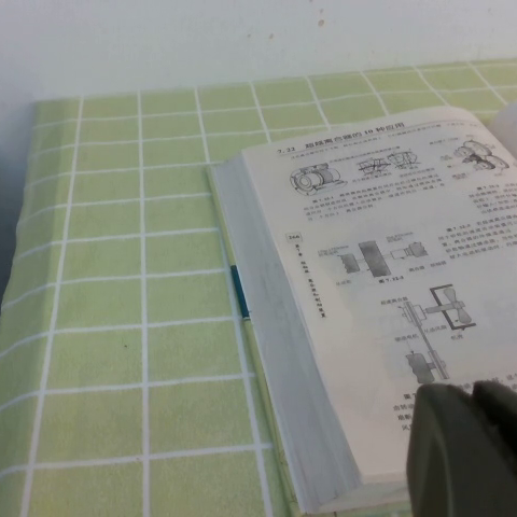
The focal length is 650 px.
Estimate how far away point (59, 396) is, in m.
0.32
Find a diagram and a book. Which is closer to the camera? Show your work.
Diagram: pixel (311, 180), depth ~ 42.3 cm
Book: pixel (390, 241), depth ~ 36.2 cm
Depths: 36.2 < 42.3
Closer: book
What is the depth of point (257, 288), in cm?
36.1
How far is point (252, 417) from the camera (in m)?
0.30
